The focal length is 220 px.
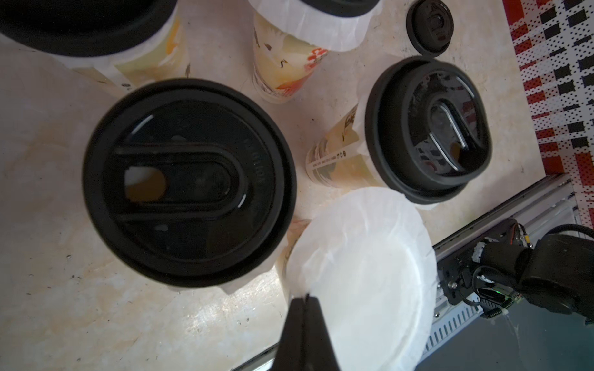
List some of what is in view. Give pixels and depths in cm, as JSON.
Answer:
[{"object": "leak-proof paper", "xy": [361, 263], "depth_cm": 10.2}]

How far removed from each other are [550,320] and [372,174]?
0.603 metres

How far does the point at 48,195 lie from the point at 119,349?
0.542 ft

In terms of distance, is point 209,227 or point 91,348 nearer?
point 209,227

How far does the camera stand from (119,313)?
0.236m

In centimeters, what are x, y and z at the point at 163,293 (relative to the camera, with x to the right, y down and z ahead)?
(-15.0, 11.3, 24.8)

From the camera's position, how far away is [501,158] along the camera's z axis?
412mm

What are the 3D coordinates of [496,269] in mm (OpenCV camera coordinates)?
(306, 120, 323)

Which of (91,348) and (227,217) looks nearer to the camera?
(227,217)

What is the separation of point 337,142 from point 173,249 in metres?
0.143

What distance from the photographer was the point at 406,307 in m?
0.108

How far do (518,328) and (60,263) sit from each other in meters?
0.704

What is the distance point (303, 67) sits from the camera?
192mm

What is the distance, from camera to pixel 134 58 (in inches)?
4.36

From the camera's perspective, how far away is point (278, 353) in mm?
64

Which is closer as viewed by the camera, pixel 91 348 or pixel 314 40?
pixel 314 40

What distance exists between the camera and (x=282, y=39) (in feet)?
0.530

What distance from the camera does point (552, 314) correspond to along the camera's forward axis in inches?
16.89
